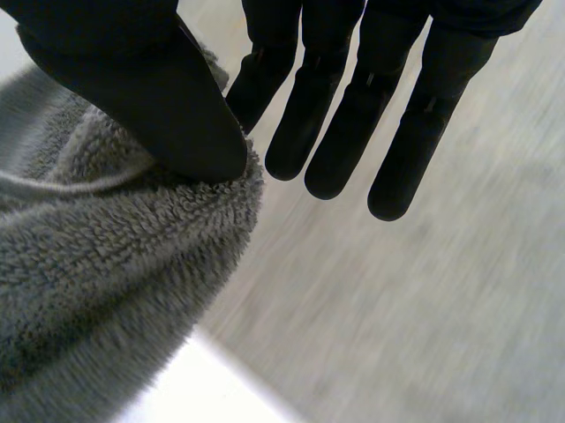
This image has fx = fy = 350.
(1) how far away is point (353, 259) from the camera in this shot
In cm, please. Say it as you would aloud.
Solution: Sixty-two centimetres
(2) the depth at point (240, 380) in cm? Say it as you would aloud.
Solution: Fifty-four centimetres
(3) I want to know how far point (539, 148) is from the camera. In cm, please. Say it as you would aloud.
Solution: Fifty-six centimetres
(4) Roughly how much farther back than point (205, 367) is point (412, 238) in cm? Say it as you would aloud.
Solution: Eight centimetres
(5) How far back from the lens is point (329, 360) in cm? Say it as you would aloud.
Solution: Sixty-one centimetres
